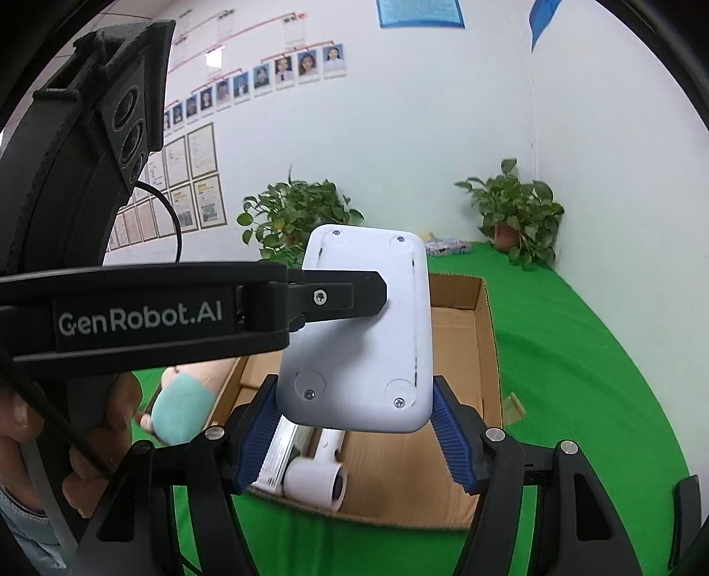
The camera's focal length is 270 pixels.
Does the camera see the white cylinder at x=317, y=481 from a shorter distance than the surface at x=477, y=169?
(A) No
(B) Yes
B
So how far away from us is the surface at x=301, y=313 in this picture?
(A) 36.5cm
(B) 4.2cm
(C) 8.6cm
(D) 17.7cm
C
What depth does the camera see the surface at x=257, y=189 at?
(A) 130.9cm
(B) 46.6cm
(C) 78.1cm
A
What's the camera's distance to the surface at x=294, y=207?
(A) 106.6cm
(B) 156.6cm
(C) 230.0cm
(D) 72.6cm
A
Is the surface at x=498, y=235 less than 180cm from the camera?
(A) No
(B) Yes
B
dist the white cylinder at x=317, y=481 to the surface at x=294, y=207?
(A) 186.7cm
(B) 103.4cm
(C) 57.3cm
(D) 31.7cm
B
